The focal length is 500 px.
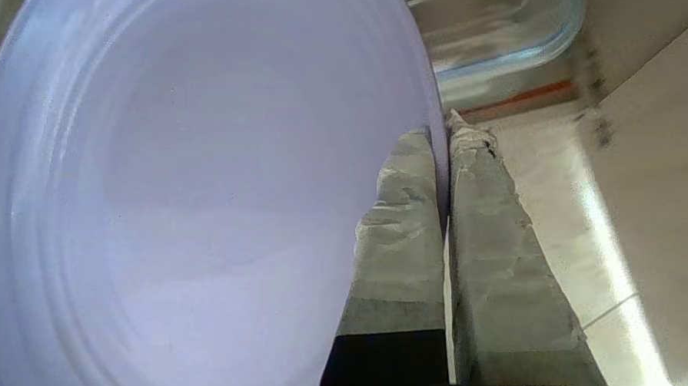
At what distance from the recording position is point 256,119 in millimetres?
190

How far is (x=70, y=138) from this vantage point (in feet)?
0.727

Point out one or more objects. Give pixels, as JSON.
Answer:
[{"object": "clear container", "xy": [513, 31]}]

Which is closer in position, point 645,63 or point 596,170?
point 645,63

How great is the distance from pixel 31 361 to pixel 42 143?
8.7 cm

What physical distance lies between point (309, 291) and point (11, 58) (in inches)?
5.98

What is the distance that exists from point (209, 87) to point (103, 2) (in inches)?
2.12

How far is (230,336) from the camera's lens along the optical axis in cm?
19.3

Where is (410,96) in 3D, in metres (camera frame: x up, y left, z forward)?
(0.028, -0.019, 0.142)

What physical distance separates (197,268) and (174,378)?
0.042m

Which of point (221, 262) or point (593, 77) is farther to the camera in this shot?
point (593, 77)

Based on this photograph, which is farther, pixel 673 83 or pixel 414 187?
pixel 673 83

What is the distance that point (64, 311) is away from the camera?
0.215 m

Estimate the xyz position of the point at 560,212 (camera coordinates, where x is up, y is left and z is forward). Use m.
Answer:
(-0.027, -0.286, 0.632)

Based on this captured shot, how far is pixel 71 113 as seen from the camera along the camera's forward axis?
0.220 meters

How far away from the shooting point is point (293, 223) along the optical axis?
18.4cm

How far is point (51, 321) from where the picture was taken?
213 mm

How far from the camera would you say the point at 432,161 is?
0.121 m
